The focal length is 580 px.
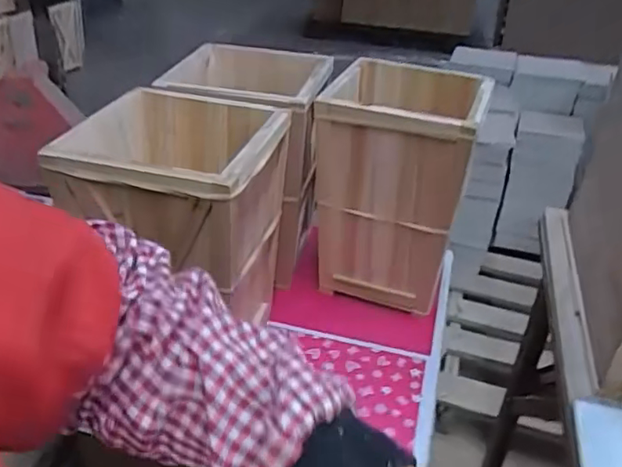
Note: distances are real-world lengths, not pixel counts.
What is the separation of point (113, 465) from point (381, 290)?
0.556 metres

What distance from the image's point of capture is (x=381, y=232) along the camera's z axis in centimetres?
99.7

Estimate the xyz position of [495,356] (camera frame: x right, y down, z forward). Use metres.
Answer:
(0.478, 0.317, 1.511)

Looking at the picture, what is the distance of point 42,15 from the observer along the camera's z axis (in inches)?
84.68

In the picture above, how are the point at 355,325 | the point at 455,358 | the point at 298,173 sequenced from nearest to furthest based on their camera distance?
the point at 298,173 < the point at 355,325 < the point at 455,358

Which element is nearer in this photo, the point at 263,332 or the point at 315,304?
the point at 263,332

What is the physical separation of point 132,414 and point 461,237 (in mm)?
1474

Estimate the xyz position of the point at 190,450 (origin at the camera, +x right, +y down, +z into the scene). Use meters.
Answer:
(-0.065, 0.118, 0.317)

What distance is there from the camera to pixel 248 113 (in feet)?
2.738

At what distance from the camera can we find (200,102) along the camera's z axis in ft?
2.798

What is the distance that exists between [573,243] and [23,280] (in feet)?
2.341

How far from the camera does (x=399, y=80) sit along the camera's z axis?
40.49 inches

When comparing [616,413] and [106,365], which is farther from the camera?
[616,413]

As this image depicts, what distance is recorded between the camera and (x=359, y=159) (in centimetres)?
96.3

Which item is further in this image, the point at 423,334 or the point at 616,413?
the point at 423,334

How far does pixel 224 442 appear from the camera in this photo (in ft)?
0.962

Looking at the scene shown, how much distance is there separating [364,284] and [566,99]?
101.4cm

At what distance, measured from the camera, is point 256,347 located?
0.331 metres

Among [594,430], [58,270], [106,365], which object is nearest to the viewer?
[58,270]

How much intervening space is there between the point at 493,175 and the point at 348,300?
0.643m

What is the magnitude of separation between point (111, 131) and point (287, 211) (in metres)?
0.334

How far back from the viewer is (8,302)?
233mm

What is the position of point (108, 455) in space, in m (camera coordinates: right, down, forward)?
(-0.350, 0.384, 1.009)
